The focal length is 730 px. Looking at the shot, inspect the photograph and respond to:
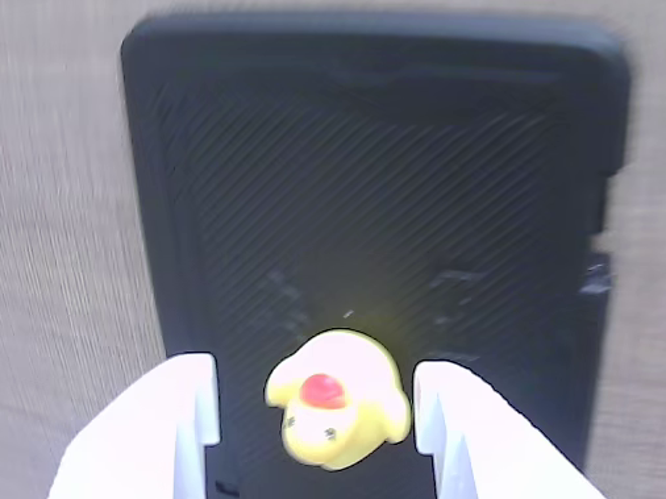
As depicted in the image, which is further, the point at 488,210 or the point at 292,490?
the point at 292,490

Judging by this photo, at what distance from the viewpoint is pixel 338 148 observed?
16.4 cm

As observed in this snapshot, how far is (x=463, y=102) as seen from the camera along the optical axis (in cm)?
15.0

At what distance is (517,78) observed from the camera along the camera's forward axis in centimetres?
14.4

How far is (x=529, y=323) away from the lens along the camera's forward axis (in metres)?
0.172

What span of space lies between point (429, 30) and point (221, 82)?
0.050m

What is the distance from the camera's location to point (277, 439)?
0.701 feet

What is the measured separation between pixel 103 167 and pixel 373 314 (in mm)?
91

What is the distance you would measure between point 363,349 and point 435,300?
0.86 inches

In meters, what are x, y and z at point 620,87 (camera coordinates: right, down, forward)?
(0.061, -0.034, 0.140)

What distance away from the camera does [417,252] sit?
6.71 inches

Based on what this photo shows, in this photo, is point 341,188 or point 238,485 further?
point 238,485

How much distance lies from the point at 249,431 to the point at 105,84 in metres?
0.112

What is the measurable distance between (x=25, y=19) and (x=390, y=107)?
117 millimetres

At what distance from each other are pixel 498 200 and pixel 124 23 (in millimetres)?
109

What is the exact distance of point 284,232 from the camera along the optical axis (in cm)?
17.8

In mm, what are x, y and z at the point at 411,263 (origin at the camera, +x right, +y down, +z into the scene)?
(19, 3, 172)

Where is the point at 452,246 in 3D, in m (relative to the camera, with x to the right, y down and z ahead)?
(0.028, -0.001, 0.167)

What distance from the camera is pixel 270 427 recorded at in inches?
8.33

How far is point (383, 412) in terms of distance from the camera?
173 mm

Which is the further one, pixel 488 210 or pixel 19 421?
pixel 19 421
